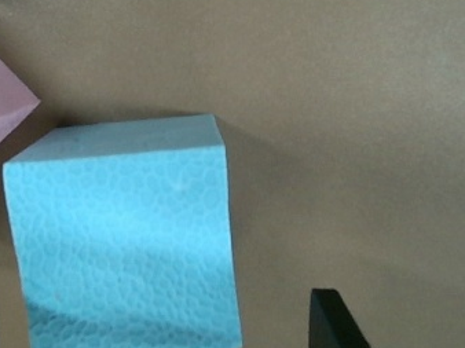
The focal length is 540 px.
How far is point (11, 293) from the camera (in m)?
0.21
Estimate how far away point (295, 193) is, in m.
0.20
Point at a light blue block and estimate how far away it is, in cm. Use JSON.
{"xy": [119, 204], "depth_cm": 14.1}
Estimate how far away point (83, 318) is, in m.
0.15
